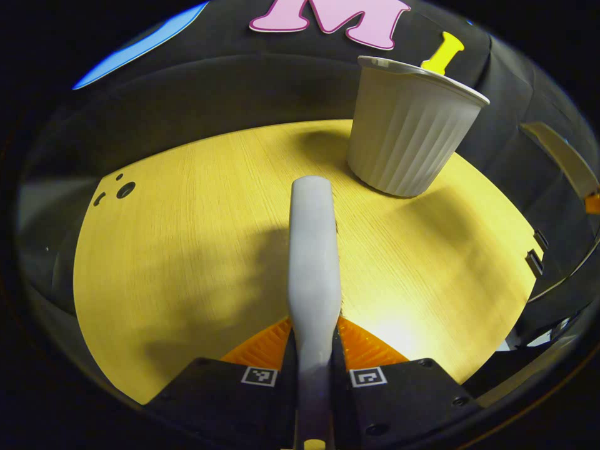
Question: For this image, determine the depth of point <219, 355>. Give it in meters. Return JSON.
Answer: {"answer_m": 0.155}

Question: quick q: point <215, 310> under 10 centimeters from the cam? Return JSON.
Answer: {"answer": false}

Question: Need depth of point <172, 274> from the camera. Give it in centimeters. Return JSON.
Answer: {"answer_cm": 20.9}

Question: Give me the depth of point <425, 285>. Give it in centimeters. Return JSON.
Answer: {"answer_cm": 21.5}

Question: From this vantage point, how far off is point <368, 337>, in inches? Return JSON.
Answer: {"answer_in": 4.3}

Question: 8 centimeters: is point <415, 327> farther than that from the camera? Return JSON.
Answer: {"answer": true}

